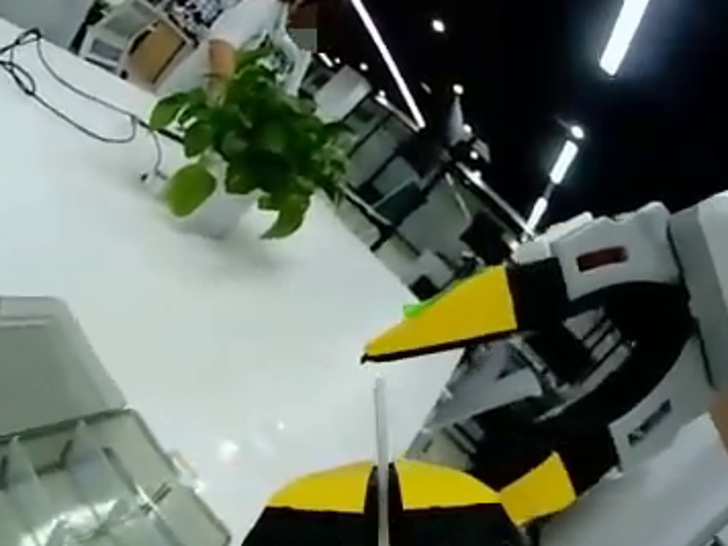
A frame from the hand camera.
* **true distance pixel (422, 399) to pixel (225, 360):** 52.8 centimeters
* **depth of pixel (225, 360):** 48.5 centimeters
* **pixel (232, 33) rearward offset from pixel (422, 399):** 36.9 centimeters
* **pixel (35, 461) depth value:** 19.4 centimeters
* **range to pixel (641, 70):** 248.4 centimeters
* **pixel (514, 315) depth from viewpoint:** 13.0 centimeters
